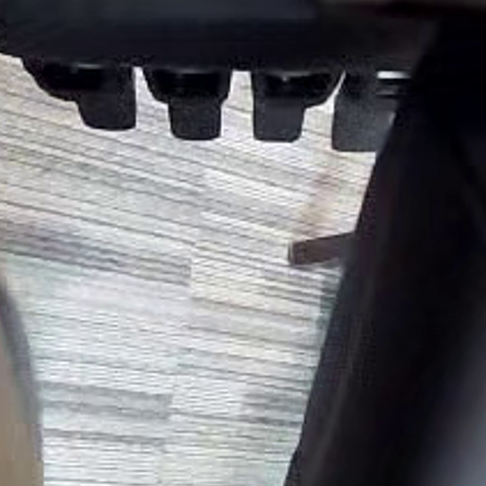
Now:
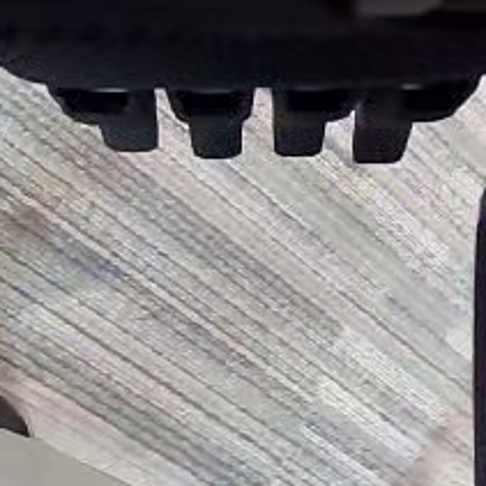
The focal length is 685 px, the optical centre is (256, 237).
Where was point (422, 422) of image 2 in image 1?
[312, 176]
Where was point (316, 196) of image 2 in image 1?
hidden
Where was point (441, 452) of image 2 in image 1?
[336, 194]
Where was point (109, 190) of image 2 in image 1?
out of view
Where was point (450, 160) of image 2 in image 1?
out of view
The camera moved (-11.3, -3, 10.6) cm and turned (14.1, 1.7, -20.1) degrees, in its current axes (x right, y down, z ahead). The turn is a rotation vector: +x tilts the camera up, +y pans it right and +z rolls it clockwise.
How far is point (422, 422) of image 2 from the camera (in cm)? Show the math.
Same point in image 1: (312, 176)
Lens distortion: small
Corrected for the turn = (312, 176) rotated by (-14.1, -1.7, 20.1) degrees = (281, 362)
Shift in x = 281 − 422 = -141 px
Pixels from centre = 281 − 256 = 25 px
Depth = (focal length × move right − pixels from centre × move ahead) ÷ shift = (685 × (-11.3) − 25 × 10.6) ÷ (-141) = (-7740.5 − 265) ÷ (-141) = -8005.5 ÷ (-141) = 56.8 cm
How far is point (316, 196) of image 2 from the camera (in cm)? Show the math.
Same point in image 1: hidden, so can't triangulate
Depth ≈ 53.0 cm
